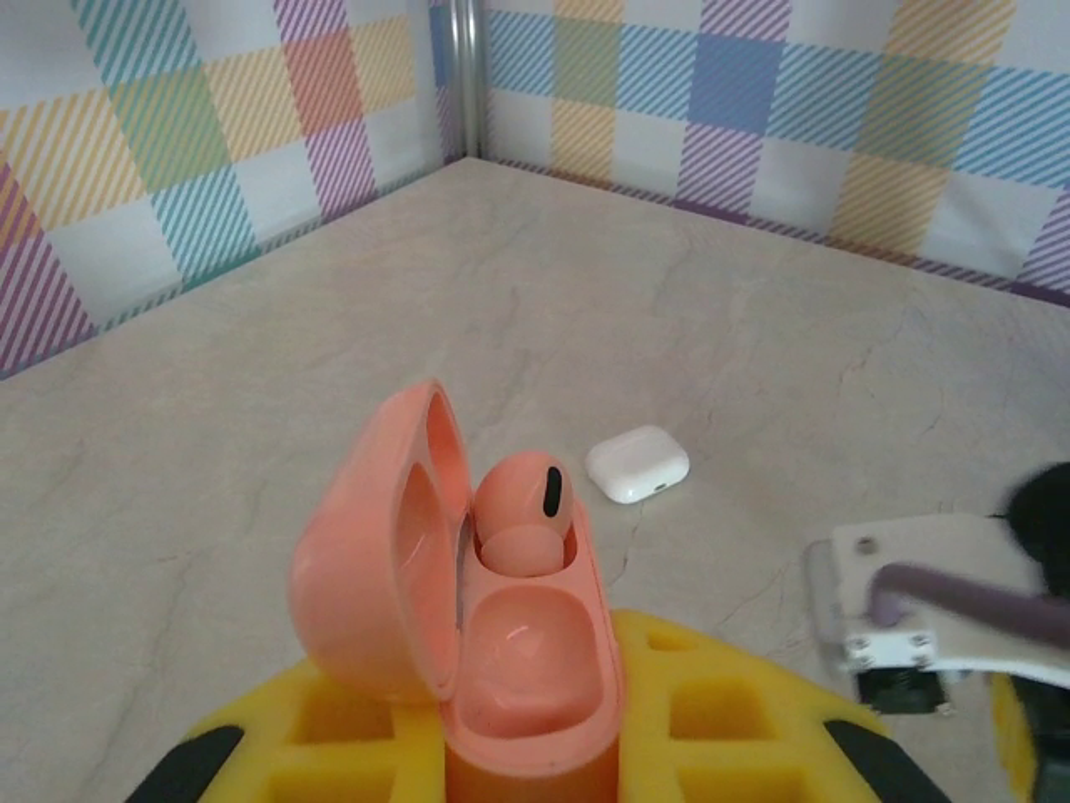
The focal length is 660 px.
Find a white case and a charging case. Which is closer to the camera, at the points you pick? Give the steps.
White case: at (639, 464), depth: about 39.1 cm
Charging case: at (453, 604), depth: about 7.8 cm
Comparison: 7.8 < 39.1
Closer: charging case
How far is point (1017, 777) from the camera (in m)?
0.22
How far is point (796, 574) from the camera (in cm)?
35.3
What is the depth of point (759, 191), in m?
0.71
